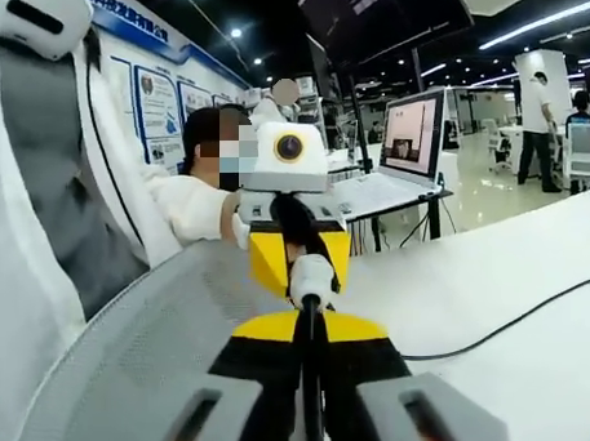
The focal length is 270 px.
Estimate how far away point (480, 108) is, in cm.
470.3
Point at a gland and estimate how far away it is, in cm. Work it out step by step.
Position in the image: (313, 279)
Opposite edges: (289, 281), (332, 281)
Size in the image = 332 - 289 = 43 px
Physical size: about 2.5 cm
Distance from the camera = focal length * physical size / size in the image = 270 * 2.5 / 43 = 15.7 cm
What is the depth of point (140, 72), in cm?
178.9
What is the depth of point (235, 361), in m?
0.070
